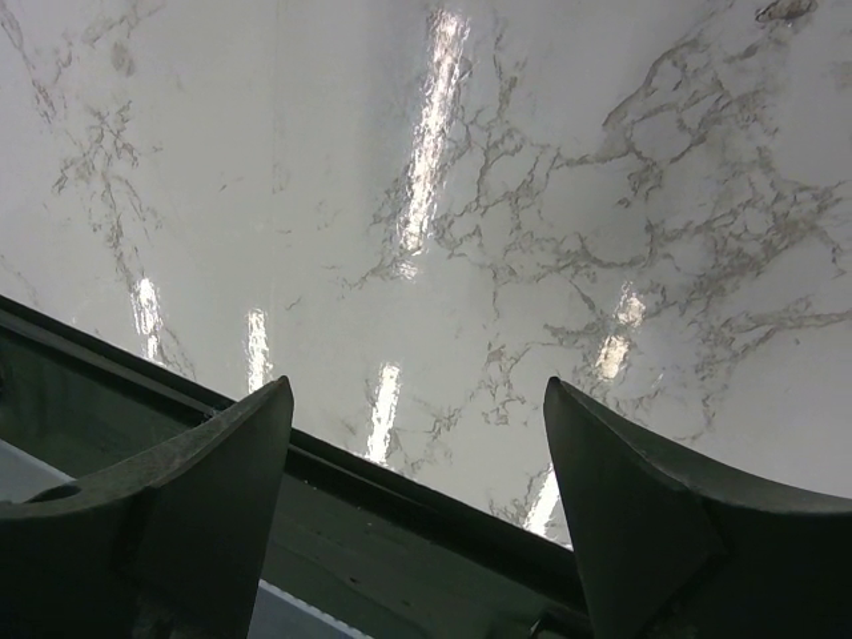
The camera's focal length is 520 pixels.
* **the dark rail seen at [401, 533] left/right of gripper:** Left
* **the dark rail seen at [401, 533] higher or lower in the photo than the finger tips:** Lower
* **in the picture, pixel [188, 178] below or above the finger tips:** Above
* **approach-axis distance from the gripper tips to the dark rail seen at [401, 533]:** 19 mm
